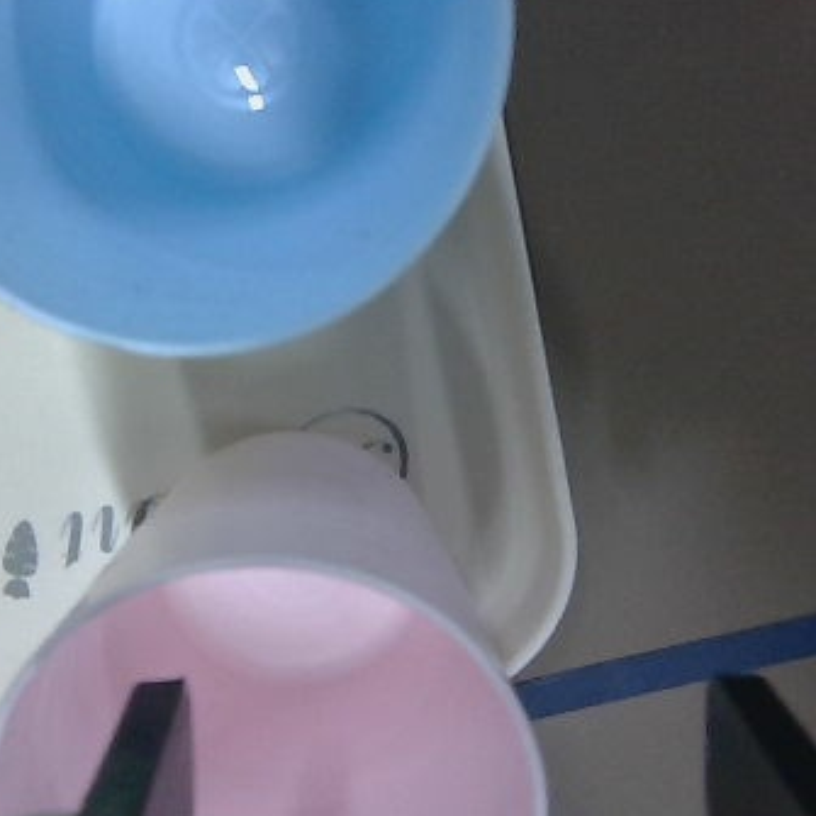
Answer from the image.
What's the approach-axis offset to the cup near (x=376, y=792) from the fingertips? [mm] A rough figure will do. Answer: Something like 52 mm.
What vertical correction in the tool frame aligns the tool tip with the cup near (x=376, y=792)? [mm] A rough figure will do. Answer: You need 39 mm down.
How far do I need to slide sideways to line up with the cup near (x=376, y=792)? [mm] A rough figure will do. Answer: Should be 9 mm left.
